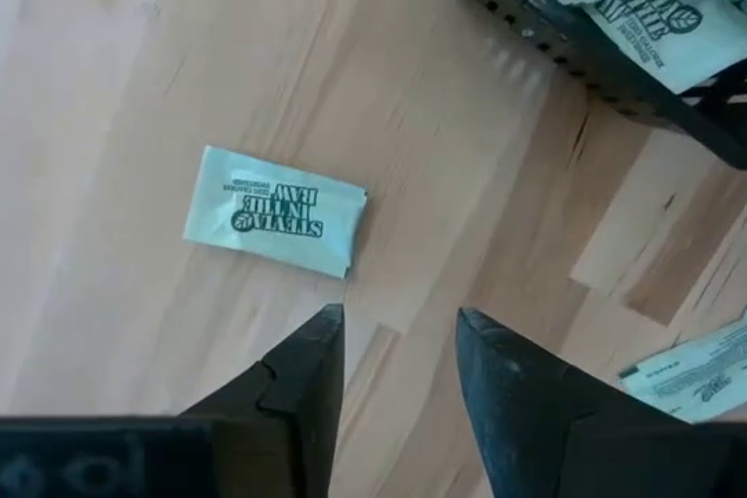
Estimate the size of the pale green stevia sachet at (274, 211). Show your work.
Real span ≈ 6.0 cm
Opposite edges: (196, 192), (354, 231)
Apparent span = √((354 − 196)² + (231 − 192)²) = 163 px
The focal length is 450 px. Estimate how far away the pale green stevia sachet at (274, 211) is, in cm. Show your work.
Depth = focal length × real span ÷ apparent span = 450 × 6.0 ÷ 163 = 16.6 cm
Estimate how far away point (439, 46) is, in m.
0.16
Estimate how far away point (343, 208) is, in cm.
16.2
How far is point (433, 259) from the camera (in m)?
0.17
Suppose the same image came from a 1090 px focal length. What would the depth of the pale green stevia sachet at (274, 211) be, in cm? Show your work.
Depth = focal length × real span ÷ apparent span = 1090 × 6.0 ÷ 163 = 40.1 cm
